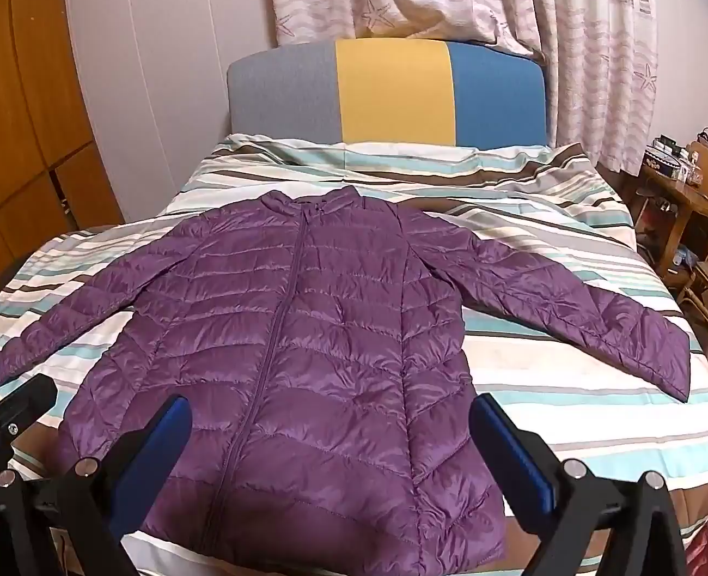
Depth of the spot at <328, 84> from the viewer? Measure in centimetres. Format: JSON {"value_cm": 99.9}
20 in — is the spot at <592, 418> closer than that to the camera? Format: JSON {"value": true}
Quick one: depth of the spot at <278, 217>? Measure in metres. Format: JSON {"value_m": 0.580}
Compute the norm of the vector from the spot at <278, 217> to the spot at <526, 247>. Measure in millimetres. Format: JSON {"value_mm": 440}
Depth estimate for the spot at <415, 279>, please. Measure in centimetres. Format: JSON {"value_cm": 44.7}
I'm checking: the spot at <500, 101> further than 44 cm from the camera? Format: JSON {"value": true}
